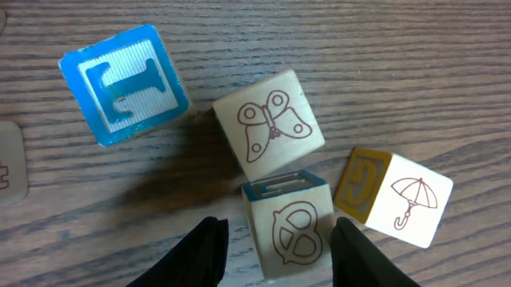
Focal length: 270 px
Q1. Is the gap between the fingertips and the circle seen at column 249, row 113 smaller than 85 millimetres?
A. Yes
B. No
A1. A

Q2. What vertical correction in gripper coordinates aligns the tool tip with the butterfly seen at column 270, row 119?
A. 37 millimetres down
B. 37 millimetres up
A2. B

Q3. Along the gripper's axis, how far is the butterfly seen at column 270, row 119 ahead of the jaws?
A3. 14 millimetres

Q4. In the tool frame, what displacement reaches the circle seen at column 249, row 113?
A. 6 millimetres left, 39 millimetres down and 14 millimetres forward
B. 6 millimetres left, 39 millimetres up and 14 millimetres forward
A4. B

